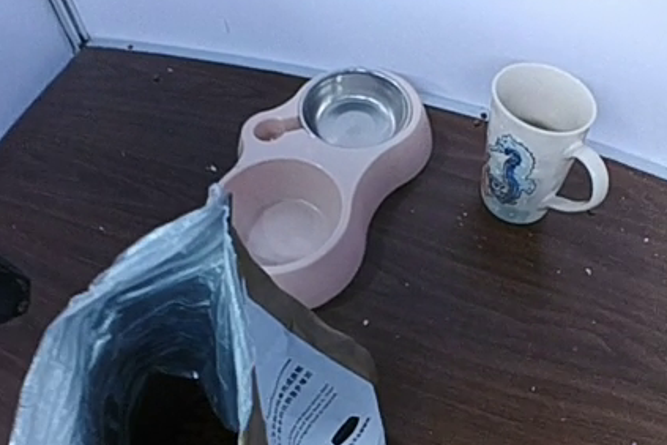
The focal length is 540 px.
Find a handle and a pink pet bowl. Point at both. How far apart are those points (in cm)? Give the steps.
Handle: pixel (581, 152), depth ~ 39.0 cm
Pink pet bowl: pixel (322, 157), depth ~ 50.9 cm
Difference in the image plane ~ 20.9 cm
Depth difference = 50.9 - 39.0 = 11.9 cm
Distance = sqrt(difference in the image plane**2 + depth difference**2) = sqrt(20.9**2 + 11.9**2) = 24.1 cm
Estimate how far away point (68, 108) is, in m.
0.686
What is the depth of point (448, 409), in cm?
42.6
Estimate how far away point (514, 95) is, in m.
0.437
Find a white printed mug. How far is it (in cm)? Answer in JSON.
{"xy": [543, 112], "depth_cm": 44.5}
